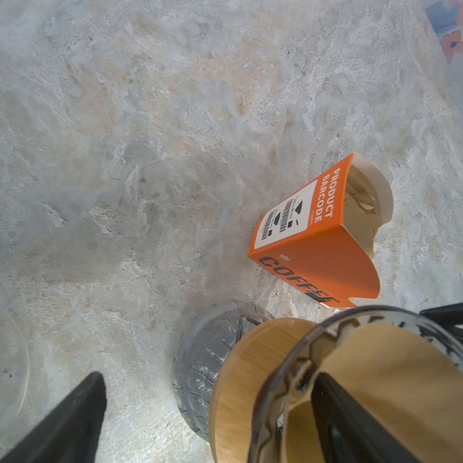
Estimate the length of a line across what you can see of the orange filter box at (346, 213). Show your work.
Physical span ≈ 12.7 cm
Opposite edges: (299, 289), (375, 167)
Apparent span = √((375 − 299)² + (289 − 167)²) = 144 px
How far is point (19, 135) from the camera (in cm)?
22.3
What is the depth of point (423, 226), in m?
0.347
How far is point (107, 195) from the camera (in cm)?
23.6
